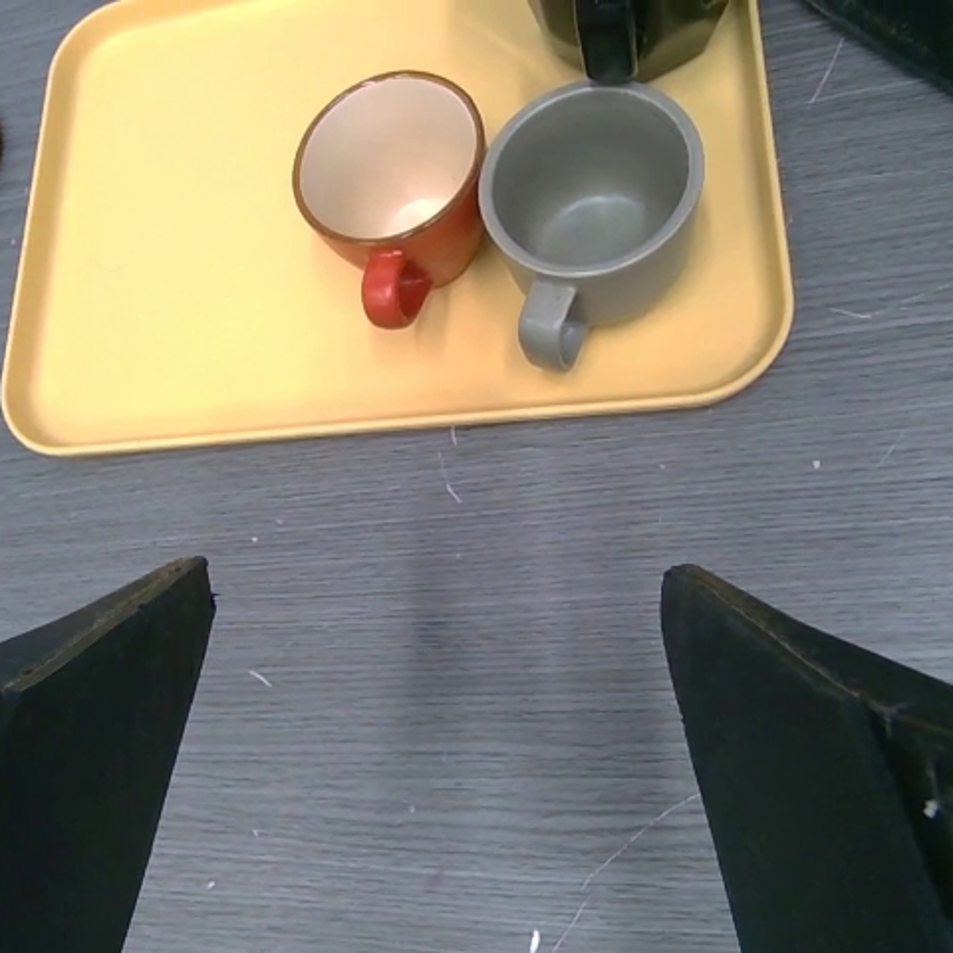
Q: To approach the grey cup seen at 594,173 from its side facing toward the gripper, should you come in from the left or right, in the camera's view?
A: Left
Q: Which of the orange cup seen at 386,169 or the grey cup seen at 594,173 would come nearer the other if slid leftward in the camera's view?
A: The grey cup
